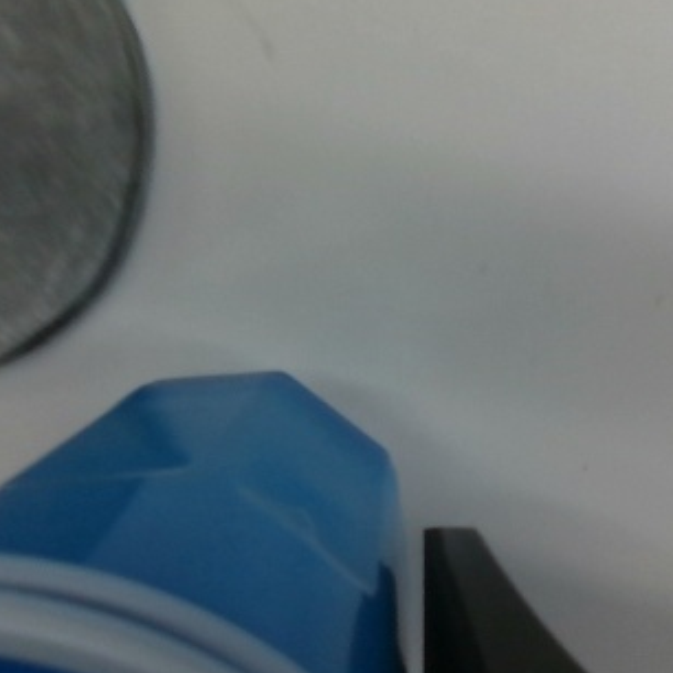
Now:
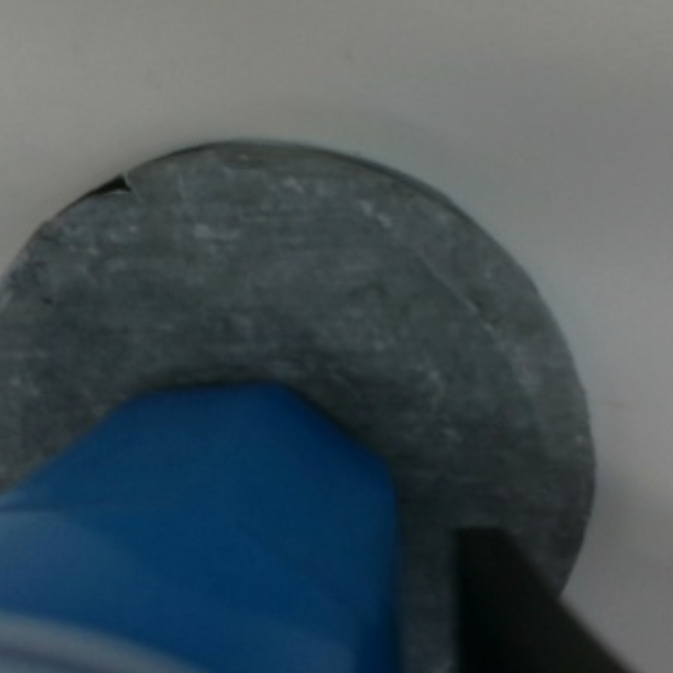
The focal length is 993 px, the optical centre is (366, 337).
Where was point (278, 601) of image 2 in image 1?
on the gripper
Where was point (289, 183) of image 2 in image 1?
out of view
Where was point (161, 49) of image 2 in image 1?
out of view
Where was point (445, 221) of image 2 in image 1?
out of view
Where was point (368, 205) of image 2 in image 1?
out of view
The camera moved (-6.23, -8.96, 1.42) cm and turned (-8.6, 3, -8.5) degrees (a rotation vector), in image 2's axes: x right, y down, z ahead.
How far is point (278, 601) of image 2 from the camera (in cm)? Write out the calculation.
In image 1: it moves with the camera, so can't triangulate
Estimated depth ≈ 10.2 cm
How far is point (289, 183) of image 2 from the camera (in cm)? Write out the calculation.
In image 1: out of view, so can't triangulate
Estimated depth ≈ 12.8 cm
